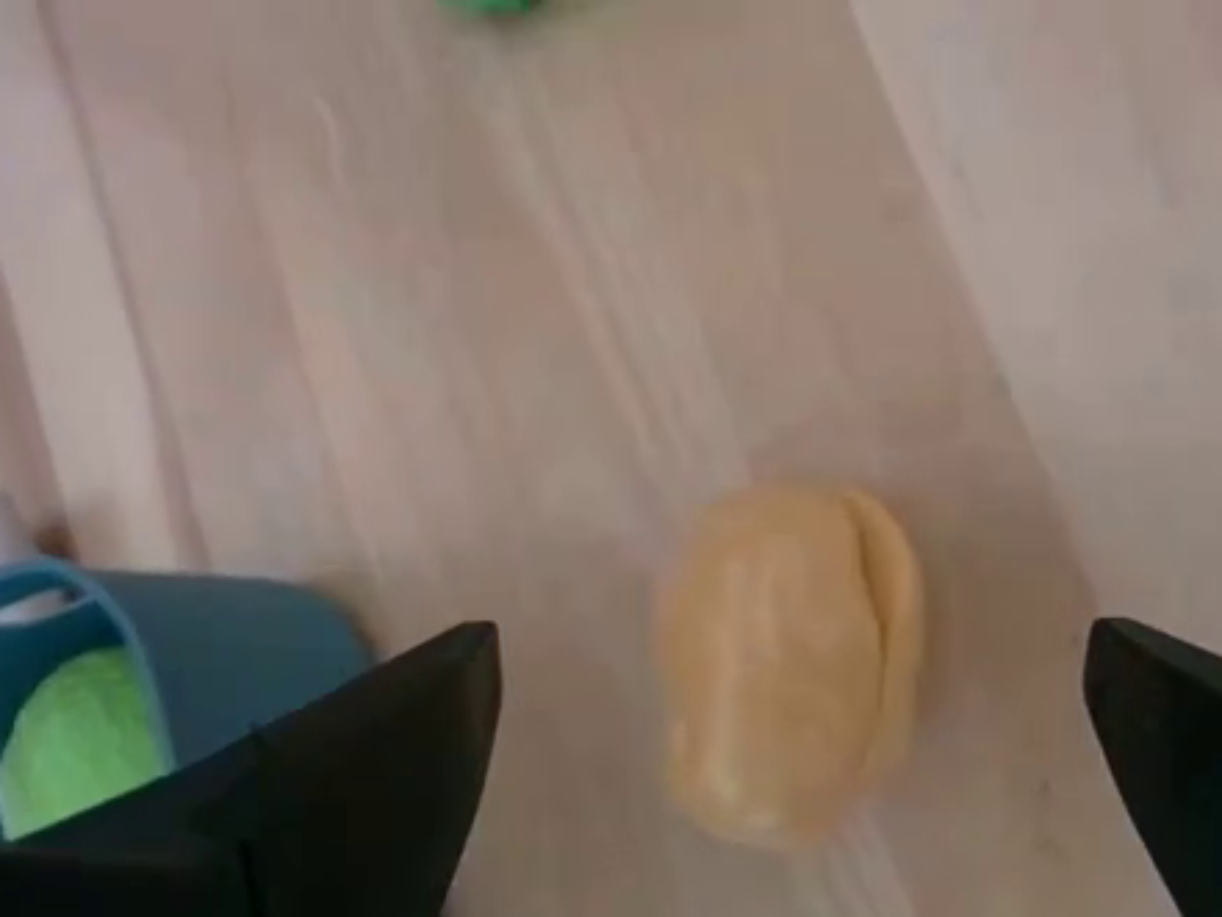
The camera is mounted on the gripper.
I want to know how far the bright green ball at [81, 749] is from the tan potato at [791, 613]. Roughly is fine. About 144 mm.
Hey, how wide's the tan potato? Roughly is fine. About 39 mm.
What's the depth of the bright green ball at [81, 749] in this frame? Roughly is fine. About 173 mm.
